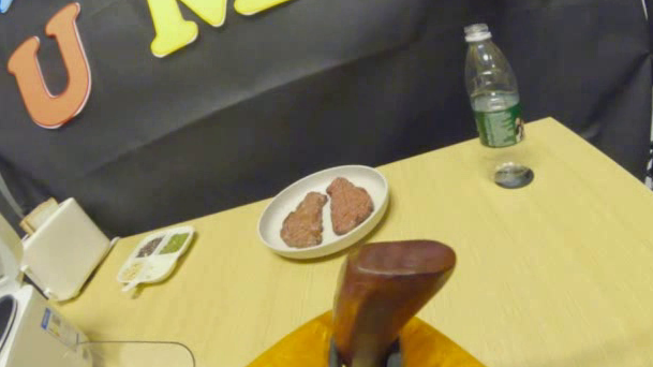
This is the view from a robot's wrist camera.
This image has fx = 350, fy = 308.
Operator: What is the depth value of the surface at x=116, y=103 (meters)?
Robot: The camera sees the surface at x=116, y=103 at a depth of 0.666 m.
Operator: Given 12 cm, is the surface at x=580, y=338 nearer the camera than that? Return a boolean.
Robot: False
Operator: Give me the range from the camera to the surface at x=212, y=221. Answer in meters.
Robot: Looking through the camera, the surface at x=212, y=221 is about 0.631 m away.
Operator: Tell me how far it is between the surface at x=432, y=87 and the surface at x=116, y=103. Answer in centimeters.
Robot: The distance of the surface at x=432, y=87 from the surface at x=116, y=103 is about 68.5 cm.
